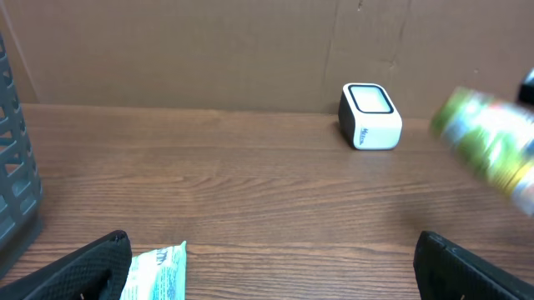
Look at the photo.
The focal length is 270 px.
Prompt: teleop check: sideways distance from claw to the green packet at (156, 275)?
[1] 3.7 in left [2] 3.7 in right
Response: 1

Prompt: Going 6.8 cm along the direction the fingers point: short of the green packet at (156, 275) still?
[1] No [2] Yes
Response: 2

